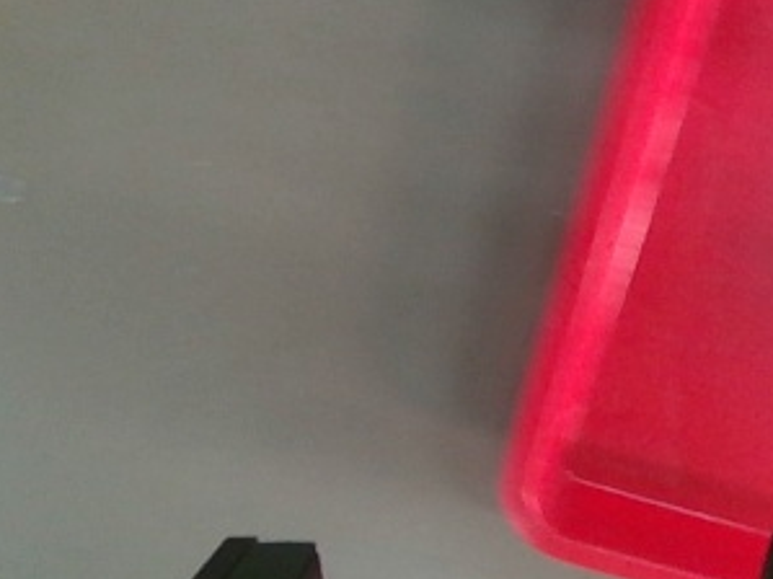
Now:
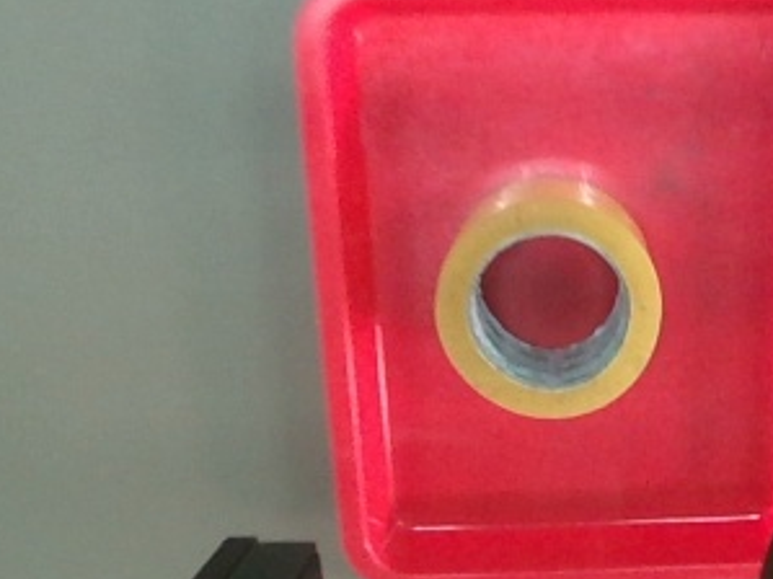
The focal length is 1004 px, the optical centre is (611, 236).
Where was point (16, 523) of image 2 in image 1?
[122, 327]
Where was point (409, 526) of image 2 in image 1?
[581, 479]
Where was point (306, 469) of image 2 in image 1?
[479, 375]
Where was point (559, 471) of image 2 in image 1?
out of view
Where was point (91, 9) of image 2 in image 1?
out of view
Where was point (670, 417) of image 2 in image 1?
out of view
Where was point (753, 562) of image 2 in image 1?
out of view
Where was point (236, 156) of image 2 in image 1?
out of view
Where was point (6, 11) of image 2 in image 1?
out of view
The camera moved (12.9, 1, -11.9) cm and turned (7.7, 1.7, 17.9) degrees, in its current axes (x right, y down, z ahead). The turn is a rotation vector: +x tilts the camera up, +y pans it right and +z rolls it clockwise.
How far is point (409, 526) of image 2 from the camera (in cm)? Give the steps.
Match in image 1: (581, 479)
Lens distortion: small
With the camera's turn undone = (581, 479) rotated by (-7.7, -1.7, -17.9) degrees = (651, 627)
Parallax in x = 651 - 409 = 242 px
Pixels from centre = 651 - 611 = 40 px
Depth = (focal length · move right - pixels from centre · move ahead) / parallax = (1004 · 12.9 - 40 · (-11.9)) / 242 = (12951.6 - (-476)) / 242 = 13427.6 / 242 = 55.5 cm
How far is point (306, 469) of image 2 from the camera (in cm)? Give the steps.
Match in image 1: (479, 375)
Lens distortion: small
With the camera's turn undone = (479, 375) rotated by (-7.7, -1.7, -17.9) degrees = (517, 555)
Parallax in x = 517 - 306 = 211 px
Pixels from centre = 517 - 611 = -94 px
Depth = (focal length · move right - pixels from centre · move ahead) / parallax = (1004 · 12.9 - (-94) · (-11.9)) / 211 = (12951.6 - 1118.6) / 211 = 11833 / 211 = 56.1 cm
